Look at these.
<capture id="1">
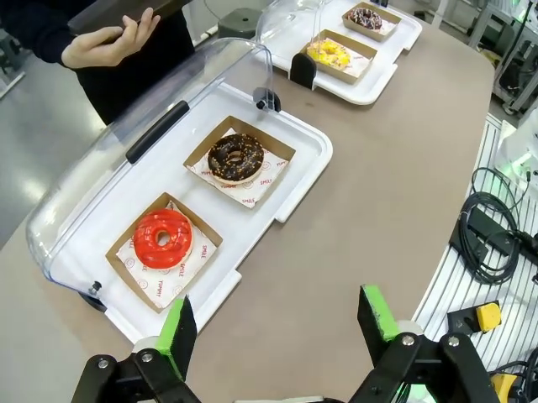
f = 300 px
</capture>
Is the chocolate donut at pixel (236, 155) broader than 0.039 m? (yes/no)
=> Yes
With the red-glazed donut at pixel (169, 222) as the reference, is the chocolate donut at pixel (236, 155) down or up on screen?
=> Up
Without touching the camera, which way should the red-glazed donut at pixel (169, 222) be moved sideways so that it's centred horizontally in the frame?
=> Right
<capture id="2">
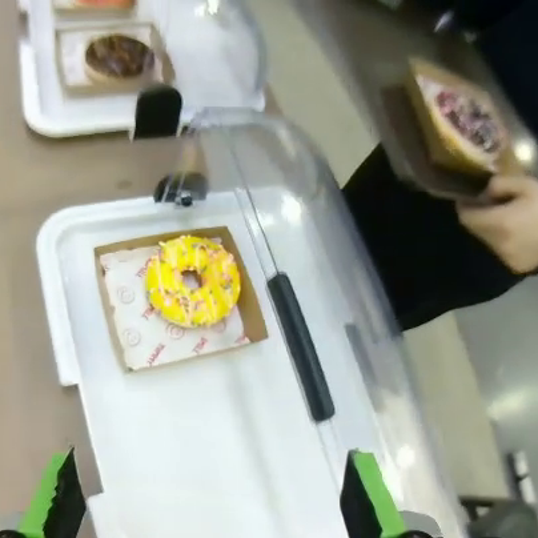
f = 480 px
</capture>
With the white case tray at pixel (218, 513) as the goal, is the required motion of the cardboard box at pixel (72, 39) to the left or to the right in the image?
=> Right
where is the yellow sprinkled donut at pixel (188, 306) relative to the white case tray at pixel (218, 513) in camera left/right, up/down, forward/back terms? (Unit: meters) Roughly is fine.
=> 0.03 m left; 0.19 m up; 0.03 m forward
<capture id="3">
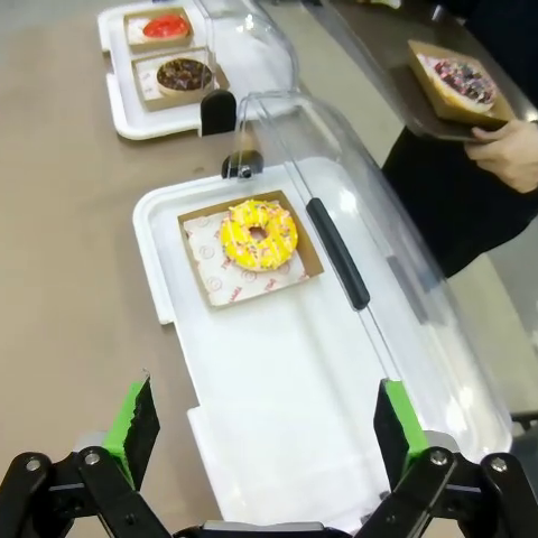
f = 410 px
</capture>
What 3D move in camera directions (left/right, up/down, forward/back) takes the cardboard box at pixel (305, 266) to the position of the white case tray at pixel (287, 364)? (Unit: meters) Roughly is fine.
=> 0.02 m left; 0.11 m down; 0.04 m back
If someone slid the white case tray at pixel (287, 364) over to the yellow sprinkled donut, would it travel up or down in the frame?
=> Up
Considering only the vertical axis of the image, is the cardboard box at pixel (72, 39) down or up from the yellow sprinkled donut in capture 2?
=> Up
